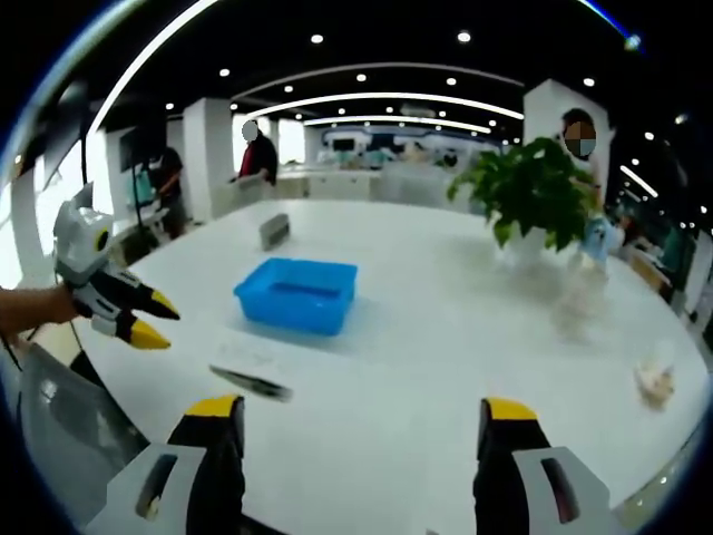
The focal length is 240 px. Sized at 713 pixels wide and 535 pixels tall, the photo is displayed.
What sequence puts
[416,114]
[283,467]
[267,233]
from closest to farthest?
[283,467], [267,233], [416,114]

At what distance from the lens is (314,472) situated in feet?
0.535

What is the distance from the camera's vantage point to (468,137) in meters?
4.199

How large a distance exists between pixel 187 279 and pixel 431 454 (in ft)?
1.918

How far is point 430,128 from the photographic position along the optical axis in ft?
14.115

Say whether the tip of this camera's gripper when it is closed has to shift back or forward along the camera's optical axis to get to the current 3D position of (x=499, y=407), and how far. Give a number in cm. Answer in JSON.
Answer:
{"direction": "back", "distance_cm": 4.2}

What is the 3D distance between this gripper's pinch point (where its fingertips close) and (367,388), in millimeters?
139

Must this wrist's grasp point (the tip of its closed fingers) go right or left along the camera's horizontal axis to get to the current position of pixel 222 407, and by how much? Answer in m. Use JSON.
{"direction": "left", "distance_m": 0.064}

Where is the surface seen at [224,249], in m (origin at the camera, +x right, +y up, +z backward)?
(-0.399, 0.101, -0.611)

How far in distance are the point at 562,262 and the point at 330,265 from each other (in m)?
0.753

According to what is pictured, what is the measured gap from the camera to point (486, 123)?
3867 millimetres

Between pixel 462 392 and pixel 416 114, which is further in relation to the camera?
pixel 416 114

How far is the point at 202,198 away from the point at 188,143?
1.073 m

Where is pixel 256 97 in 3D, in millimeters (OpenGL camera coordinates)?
(-2027, 3659, -3239)

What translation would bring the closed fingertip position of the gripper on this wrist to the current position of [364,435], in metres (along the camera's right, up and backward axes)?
(0.001, -0.089, -0.075)

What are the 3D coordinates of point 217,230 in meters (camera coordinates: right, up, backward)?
(-0.551, 0.207, -0.783)

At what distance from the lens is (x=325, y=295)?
407 millimetres

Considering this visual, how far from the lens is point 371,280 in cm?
46.1

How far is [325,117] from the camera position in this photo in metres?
4.613

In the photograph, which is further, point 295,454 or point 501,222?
point 501,222

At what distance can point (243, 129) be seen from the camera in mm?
1688

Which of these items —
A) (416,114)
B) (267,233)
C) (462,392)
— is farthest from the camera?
(416,114)

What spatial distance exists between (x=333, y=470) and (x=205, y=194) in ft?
13.909

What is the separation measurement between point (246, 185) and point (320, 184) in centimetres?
115.1

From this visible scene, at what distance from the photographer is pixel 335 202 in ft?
3.596

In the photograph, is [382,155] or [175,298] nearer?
[175,298]

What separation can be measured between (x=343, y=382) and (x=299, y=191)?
3.968 meters
